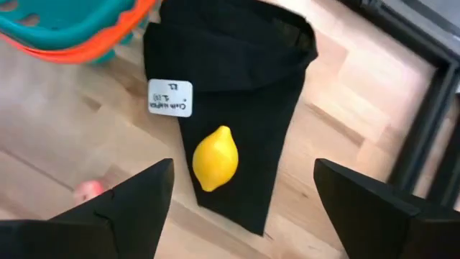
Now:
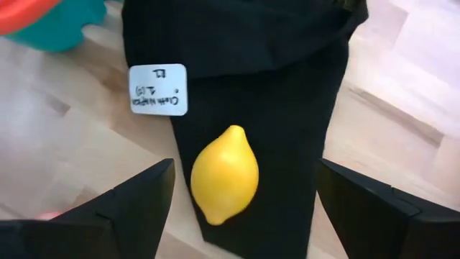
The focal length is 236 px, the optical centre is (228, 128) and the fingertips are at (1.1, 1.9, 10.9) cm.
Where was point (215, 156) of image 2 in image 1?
[210, 146]
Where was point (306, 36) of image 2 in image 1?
[276, 67]
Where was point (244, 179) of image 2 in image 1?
[229, 162]
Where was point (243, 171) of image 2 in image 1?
[228, 156]
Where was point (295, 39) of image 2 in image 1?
[268, 68]
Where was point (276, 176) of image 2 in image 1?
[250, 161]
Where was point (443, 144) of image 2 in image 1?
[364, 144]
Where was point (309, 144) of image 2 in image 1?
[273, 140]
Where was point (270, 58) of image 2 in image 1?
[250, 81]
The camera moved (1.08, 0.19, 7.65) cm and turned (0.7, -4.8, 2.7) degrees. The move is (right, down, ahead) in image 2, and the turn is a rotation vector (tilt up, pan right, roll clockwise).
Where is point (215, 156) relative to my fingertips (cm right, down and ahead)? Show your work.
Match in image 1: (210, 146)
Lens distortion: small
Corrected for the turn = (210, 146) rotated by (-0.7, 4.8, -2.7) degrees = (231, 149)
Parallax in x = 231 - 215 = 16 px
Pixels from centre = 231 - 228 = 3 px
Depth = (focal length × move right - pixels from centre × move ahead) / parallax = (236 × 1.08 - 3 × 7.65) / 16 = (254.88 - 22.95) / 16 = 231.93 / 16 = 14.5 cm
Right of the camera = (x - centre x) × depth / focal length = (215 - 228) × 14.5 / 236 = -0.8 cm
Down from the camera = (y - centre y) × depth / focal length = (156 - 128) × 14.5 / 236 = 1.7 cm
Offset = (right, down, depth) - fingertips = (-0.8, 1.7, 14.5) - (1.1, 1.9, 10.9) = (-1.9, -0.2, 3.6) cm
Between the fingers? no
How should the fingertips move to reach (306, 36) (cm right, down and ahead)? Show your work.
Match in image 1: (276, 67)
Lens distortion: small
Corrected for the turn = (276, 67) rotated by (-0.7, 4.8, -2.7) degrees = (294, 66)
Parallax in y = 66 - 36 = 30 px
Pixels from centre = 66 - 128 = -62 px
Depth = (focal length × move down - pixels from centre × move ahead) / parallax = (236 × 0.19 - (-62) × 7.65) / 30 = (44.84 - (-474.3)) / 30 = 519.14 / 30 = 17.3 cm
Right of the camera = (x - centre x) × depth / focal length = (306 - 228) × 17.3 / 236 = 5.7 cm
Down from the camera = (y - centre y) × depth / focal length = (36 - 128) × 17.3 / 236 = -6.7 cm
Offset = (right, down, depth) - fingertips = (5.7, -6.7, 17.3) - (1.1, 1.9, 10.9) = (4.6, -8.6, 6.4) cm
Between the fingers? no
